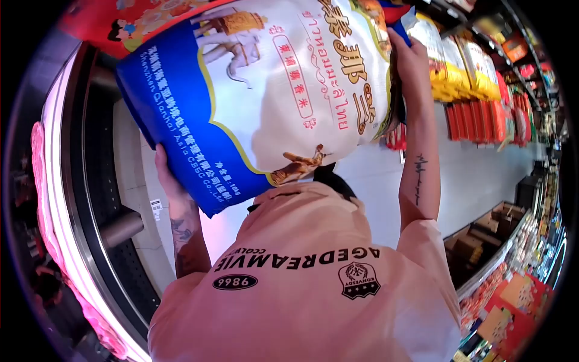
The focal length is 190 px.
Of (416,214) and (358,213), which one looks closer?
(416,214)

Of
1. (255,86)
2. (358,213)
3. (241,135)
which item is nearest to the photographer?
(255,86)

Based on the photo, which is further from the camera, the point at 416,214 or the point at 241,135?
the point at 416,214

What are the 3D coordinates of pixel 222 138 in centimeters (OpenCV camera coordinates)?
(-7.9, -5.3, 20.0)

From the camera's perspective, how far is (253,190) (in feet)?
0.865

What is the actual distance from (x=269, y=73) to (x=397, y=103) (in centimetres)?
22.4

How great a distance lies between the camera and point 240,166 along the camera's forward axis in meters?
0.226

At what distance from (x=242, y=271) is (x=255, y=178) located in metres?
0.123

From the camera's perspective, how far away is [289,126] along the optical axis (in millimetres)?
213

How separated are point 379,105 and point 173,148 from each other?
293mm

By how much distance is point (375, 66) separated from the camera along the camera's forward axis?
0.206 meters

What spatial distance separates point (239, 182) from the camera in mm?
243

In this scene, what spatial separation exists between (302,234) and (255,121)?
0.175 m

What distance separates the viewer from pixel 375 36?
0.596ft

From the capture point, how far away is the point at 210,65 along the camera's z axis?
0.153m

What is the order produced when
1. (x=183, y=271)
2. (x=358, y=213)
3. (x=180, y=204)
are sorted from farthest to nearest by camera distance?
(x=358, y=213), (x=183, y=271), (x=180, y=204)

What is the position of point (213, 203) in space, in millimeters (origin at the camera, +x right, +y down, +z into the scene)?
(-118, 29, 262)

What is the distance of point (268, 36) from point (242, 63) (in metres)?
0.045

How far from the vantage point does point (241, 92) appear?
176 millimetres

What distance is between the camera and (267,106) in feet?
0.635

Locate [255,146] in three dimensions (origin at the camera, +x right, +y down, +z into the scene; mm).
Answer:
(-42, -45, 215)

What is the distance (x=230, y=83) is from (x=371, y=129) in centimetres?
21.3
